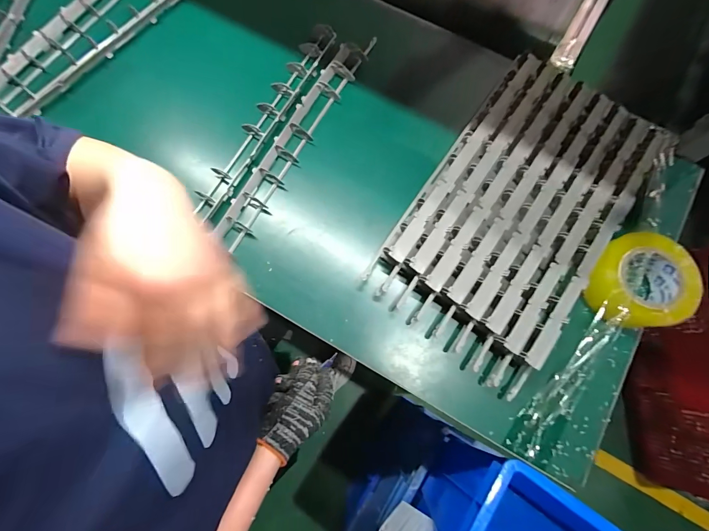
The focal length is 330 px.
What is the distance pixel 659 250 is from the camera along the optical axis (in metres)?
0.490

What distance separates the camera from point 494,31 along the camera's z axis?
0.656m

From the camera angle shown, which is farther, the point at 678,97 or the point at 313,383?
the point at 678,97

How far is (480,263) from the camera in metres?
0.481

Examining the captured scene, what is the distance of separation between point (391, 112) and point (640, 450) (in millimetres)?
1621

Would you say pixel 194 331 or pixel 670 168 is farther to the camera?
pixel 670 168

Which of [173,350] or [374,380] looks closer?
[173,350]

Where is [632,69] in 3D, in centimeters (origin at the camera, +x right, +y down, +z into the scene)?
(143.6, -101.2, 181.4)

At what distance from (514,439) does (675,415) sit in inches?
49.39

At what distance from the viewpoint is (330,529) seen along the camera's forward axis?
3.814ft

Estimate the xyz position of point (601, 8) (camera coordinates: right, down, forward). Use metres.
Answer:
(0.486, -0.508, 0.694)

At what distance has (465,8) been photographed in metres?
0.661

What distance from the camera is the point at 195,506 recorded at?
9.76 inches

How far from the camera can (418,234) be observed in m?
0.495

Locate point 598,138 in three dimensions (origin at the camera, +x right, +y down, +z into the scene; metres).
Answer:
(0.372, -0.194, 0.531)

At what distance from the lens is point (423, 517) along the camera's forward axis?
2.010ft

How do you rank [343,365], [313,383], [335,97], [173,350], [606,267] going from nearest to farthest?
1. [173,350]
2. [313,383]
3. [606,267]
4. [335,97]
5. [343,365]

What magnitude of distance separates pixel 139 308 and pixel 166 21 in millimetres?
687

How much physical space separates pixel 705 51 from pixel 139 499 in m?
2.482

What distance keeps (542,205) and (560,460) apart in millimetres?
363

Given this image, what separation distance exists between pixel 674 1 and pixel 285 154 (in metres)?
2.214

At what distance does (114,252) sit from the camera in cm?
20.6

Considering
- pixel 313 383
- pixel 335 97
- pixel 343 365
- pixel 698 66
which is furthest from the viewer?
pixel 698 66
